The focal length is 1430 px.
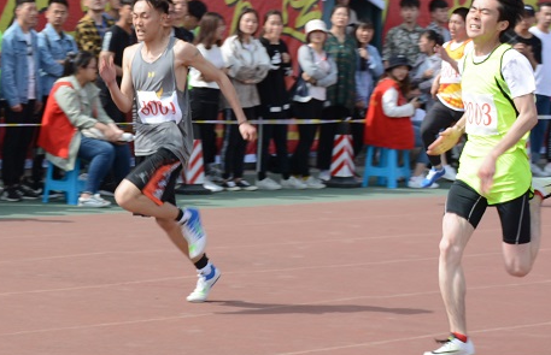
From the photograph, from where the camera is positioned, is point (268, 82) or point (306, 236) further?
point (268, 82)

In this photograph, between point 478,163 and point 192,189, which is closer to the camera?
point 478,163

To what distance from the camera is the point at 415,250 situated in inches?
466

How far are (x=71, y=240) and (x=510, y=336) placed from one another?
15.8 feet

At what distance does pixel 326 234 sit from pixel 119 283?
315 cm

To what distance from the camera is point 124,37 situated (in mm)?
14749

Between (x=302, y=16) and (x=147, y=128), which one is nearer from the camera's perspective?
(x=147, y=128)

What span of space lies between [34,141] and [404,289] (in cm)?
653

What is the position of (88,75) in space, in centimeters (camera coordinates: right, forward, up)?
(-188, 1442, 103)

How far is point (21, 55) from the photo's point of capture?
1463 cm

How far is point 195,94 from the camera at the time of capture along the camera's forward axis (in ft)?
52.0

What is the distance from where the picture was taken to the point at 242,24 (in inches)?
625

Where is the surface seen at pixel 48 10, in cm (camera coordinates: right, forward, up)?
(-239, 1505, 176)

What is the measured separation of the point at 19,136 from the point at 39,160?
34 cm

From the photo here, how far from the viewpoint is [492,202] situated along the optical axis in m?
7.84

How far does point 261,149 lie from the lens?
16.6m

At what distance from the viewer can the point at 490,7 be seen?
7.77 meters

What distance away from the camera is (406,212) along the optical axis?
1441 cm

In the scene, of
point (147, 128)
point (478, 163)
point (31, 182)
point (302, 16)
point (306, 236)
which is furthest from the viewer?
point (302, 16)

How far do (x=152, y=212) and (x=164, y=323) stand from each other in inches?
34.8

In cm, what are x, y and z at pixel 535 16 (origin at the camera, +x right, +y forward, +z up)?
(363, 1985, 225)

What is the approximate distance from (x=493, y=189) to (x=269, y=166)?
31.0ft

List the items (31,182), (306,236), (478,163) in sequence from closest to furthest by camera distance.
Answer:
1. (478,163)
2. (306,236)
3. (31,182)
